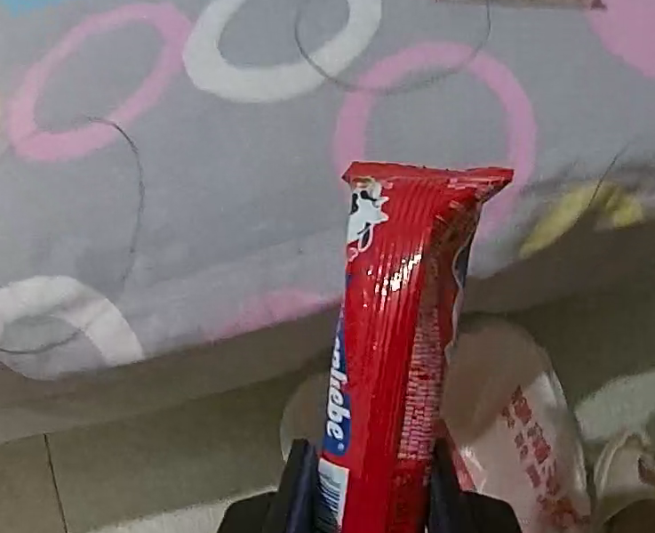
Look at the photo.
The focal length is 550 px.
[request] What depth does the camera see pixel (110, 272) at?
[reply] Roughly 23cm from the viewpoint.
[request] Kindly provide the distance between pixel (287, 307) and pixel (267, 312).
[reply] My estimate is 1cm.
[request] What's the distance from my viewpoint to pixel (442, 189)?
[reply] 11cm.
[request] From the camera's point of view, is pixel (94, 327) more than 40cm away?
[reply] no
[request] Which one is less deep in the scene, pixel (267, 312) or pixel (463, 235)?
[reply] pixel (463, 235)
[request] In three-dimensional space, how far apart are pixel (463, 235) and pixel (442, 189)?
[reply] Estimated: 1cm.
